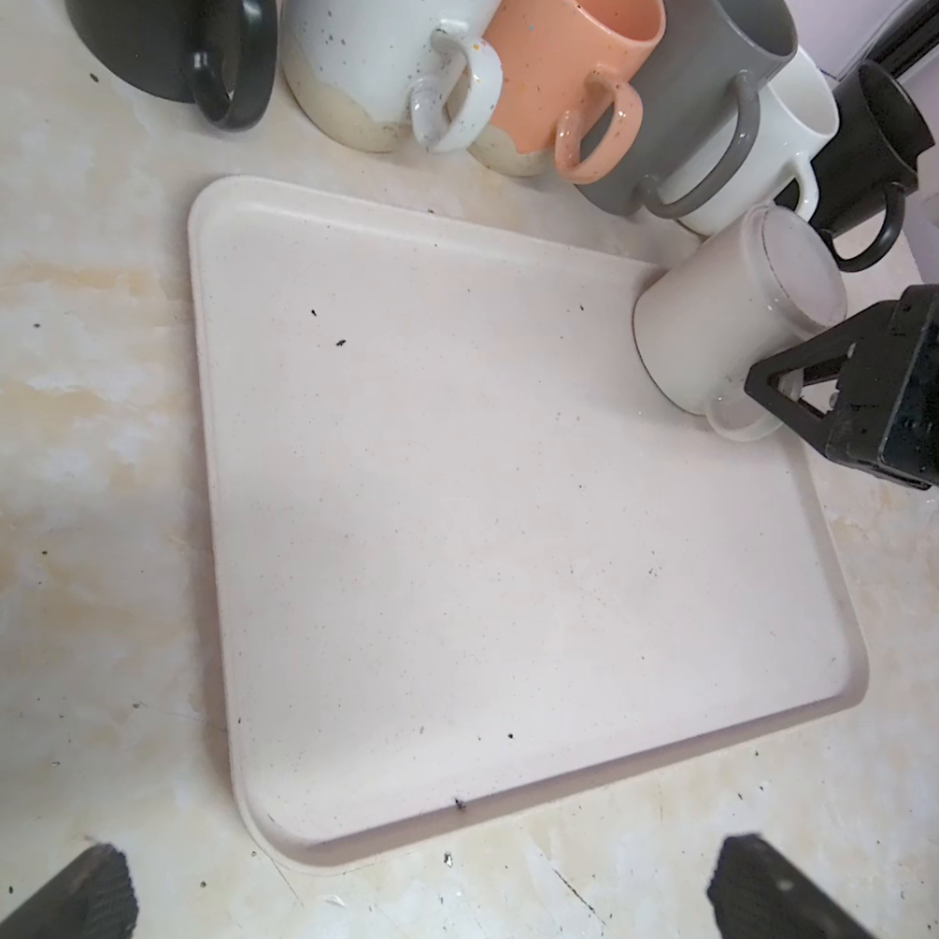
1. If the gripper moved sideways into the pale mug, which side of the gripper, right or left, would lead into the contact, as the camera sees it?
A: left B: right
B: right
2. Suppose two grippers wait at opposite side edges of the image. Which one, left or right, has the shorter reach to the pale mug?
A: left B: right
B: right
